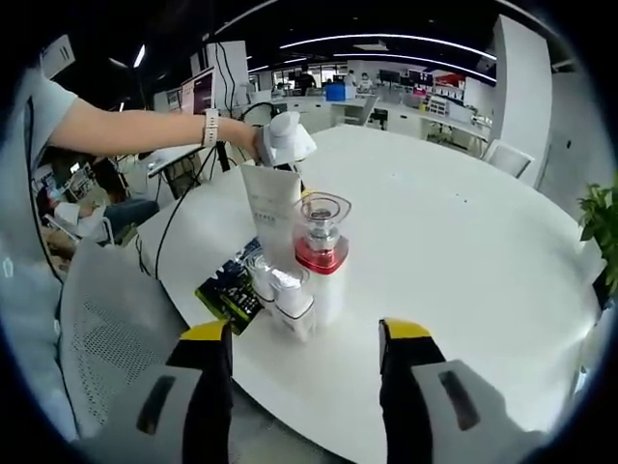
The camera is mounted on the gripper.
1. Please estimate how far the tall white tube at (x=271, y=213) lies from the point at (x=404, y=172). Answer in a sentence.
A straight line from the tall white tube at (x=271, y=213) to the point at (x=404, y=172) would be 52.3 cm long.
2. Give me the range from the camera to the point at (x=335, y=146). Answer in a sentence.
The camera is separated from the point at (x=335, y=146) by 73.6 cm.
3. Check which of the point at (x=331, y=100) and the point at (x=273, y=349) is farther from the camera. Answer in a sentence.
When the point at (x=331, y=100) and the point at (x=273, y=349) are compared by camera distance, the farther is the point at (x=331, y=100).
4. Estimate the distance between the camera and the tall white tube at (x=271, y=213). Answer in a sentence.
Relative to the camera, the tall white tube at (x=271, y=213) sits at a depth of 16.6 cm.
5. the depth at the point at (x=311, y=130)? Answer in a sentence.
The estimated depth of the point at (x=311, y=130) from the camera is 264.9 cm.
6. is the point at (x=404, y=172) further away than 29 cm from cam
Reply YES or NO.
YES
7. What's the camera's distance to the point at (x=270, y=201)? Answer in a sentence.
The z-distance from the camera to the point at (x=270, y=201) is 16.0 cm.
